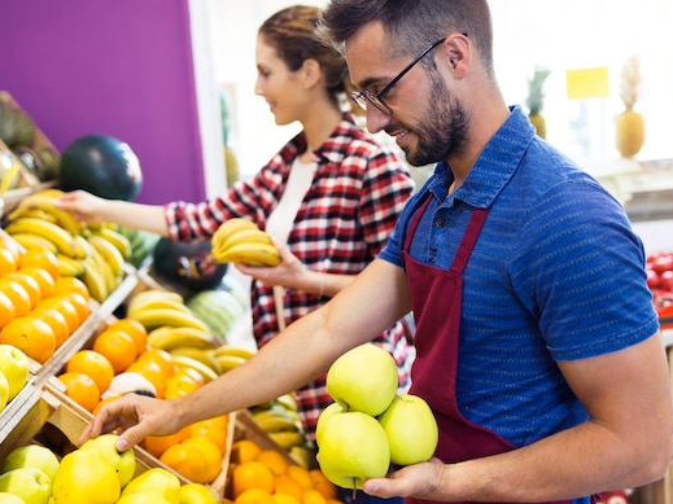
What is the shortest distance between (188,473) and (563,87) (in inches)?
115

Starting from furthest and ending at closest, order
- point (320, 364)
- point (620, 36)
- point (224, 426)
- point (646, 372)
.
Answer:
point (620, 36) → point (224, 426) → point (320, 364) → point (646, 372)

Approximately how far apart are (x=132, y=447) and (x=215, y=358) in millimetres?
1048

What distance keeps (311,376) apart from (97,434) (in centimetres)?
49

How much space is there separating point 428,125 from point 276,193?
1.27m

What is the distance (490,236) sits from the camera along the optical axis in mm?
1237

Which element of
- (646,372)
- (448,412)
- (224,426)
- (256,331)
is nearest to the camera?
(646,372)

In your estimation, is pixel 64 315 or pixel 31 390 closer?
pixel 31 390

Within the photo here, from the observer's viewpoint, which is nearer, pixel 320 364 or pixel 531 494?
pixel 531 494

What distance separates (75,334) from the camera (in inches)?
75.9

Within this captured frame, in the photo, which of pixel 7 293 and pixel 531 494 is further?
pixel 7 293

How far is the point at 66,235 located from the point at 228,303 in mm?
1092

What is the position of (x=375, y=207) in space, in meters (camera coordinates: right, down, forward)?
(0.11, -0.13, 2.12)

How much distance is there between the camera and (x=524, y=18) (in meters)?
3.97

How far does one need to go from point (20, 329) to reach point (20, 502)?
462mm

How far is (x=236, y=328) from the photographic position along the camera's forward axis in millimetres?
3556

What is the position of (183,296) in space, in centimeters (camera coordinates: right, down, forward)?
(-71, 20, 338)

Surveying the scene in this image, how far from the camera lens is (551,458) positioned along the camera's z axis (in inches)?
44.6

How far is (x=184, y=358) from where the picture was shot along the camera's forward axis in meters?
2.44

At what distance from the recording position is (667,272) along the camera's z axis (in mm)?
3194

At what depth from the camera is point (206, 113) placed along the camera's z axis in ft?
12.0

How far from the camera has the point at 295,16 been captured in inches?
88.8

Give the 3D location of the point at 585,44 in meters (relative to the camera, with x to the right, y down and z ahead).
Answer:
(1.37, -1.14, 3.94)
